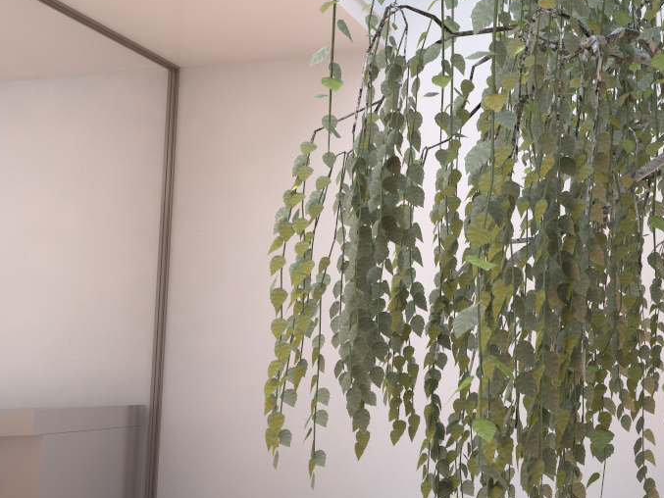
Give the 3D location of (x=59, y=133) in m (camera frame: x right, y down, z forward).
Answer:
(-1.07, -0.47, 4.09)

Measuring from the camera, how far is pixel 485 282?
0.80 m

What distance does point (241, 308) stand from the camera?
4406mm

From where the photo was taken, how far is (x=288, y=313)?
14.1 ft

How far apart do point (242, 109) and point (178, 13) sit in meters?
0.61

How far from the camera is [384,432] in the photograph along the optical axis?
397 cm

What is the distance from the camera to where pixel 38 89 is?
401 cm

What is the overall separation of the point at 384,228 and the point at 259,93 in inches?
148

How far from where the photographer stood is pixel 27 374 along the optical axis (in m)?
3.87

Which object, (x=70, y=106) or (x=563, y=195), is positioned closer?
(x=563, y=195)

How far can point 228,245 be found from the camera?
14.7 ft

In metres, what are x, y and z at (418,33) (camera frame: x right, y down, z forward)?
(0.39, -1.06, 4.21)

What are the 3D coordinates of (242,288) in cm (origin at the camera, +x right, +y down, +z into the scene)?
(-40, 20, 442)

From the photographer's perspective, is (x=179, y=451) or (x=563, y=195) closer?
(x=563, y=195)

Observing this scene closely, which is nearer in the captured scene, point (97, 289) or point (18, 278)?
point (18, 278)

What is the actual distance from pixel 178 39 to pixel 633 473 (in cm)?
296

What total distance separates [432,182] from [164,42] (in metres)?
1.43

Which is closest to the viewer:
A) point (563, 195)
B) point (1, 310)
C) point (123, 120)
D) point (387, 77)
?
point (563, 195)

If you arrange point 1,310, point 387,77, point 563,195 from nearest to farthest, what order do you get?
point 563,195 → point 387,77 → point 1,310

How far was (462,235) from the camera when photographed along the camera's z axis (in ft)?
13.0

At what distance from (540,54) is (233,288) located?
3.72m

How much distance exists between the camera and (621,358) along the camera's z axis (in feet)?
3.58

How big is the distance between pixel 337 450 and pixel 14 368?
1.31 meters
